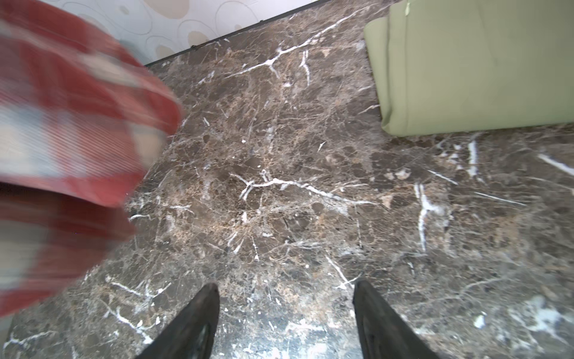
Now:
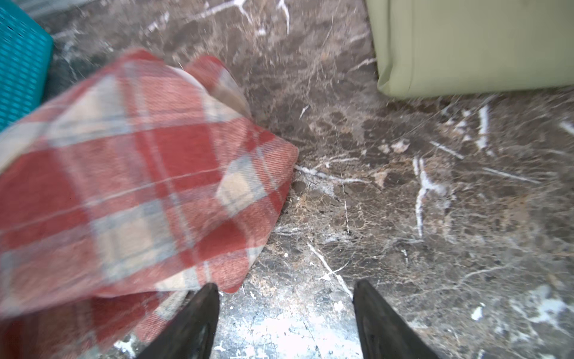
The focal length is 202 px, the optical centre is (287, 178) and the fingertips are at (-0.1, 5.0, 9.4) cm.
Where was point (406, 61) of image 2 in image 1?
[401, 108]
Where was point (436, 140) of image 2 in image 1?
[433, 169]
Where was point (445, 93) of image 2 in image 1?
[437, 131]
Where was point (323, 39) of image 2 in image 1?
[336, 90]
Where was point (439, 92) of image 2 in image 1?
[432, 130]
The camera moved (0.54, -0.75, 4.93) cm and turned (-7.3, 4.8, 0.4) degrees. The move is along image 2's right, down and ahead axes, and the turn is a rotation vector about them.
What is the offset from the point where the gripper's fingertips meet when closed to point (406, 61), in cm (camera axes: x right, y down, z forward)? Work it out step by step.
Match in image 1: (401, 108)
Lens distortion: small
Without the rotation = (401, 108) rotated by (7.3, -4.8, -0.4) degrees = (384, 81)
Disparity in x = 384 - 406 = -22 px
Pixels from centre = 384 - 287 = 97 px
Depth = (focal length * move right - pixels from centre * move ahead) / disparity = (202 * 0.54 - 97 * 4.93) / (-22) = (109.08 - 478.21) / (-22) = -369.13 / (-22) = 16.8 cm
Right of the camera: about 10.0 cm
Down from the camera: about -9.2 cm
From the fingertips = (right, down, depth) - fingertips = (10.0, -9.2, 16.8) - (-0.1, 5.0, 9.4) = (10.1, -14.2, 7.4) cm
Would closing now pinch that exact spot? no
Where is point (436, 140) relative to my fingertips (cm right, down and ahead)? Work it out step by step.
Match in image 1: (433, 169)
Lens distortion: small
Without the rotation = (433, 169) rotated by (7.3, -4.8, -0.4) degrees = (410, 143)
Disparity in x = 410 - 436 = -26 px
Pixels from centre = 410 - 287 = 123 px
Depth = (focal length * move right - pixels from centre * move ahead) / disparity = (202 * 0.54 - 123 * 4.93) / (-26) = (109.08 - 606.39) / (-26) = -497.31 / (-26) = 19.1 cm
Right of the camera: about 14.2 cm
Down from the camera: about -3.4 cm
From the fingertips = (right, down, depth) - fingertips = (14.2, -3.4, 19.1) - (-0.1, 5.0, 9.4) = (14.3, -8.4, 9.7) cm
Would closing now pinch that exact spot? no
